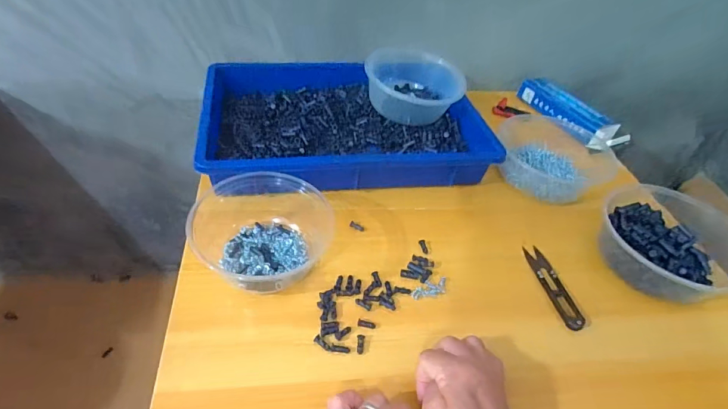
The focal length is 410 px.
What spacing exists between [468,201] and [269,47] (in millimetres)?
389

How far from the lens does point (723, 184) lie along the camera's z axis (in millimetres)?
900

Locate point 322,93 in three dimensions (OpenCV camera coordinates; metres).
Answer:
(-0.066, -0.171, 0.636)

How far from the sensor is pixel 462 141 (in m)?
0.589

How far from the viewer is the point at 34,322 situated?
0.861m

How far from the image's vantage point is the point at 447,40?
0.707 meters

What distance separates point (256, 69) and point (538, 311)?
520 mm

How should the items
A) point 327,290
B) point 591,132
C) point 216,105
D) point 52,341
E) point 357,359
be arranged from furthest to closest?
point 52,341, point 591,132, point 216,105, point 327,290, point 357,359

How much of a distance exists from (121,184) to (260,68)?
0.389 metres

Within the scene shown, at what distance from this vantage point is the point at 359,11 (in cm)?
65.4

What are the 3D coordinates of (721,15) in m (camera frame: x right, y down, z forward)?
(0.632, -0.336, 0.787)

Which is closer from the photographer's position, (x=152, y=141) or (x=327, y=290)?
(x=327, y=290)

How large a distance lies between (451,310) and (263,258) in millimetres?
195

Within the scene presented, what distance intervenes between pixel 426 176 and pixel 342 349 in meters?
0.260

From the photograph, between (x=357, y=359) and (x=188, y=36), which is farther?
(x=188, y=36)

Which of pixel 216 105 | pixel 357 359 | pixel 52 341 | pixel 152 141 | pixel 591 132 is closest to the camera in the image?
pixel 357 359

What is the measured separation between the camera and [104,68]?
641 millimetres

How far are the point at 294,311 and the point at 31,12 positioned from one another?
1.988 ft

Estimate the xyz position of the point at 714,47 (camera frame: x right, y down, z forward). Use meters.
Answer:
(0.644, -0.290, 0.817)

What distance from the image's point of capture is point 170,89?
0.676m

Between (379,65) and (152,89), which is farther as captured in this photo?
(152,89)

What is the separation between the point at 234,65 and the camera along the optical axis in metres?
0.629

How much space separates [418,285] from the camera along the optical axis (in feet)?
1.402
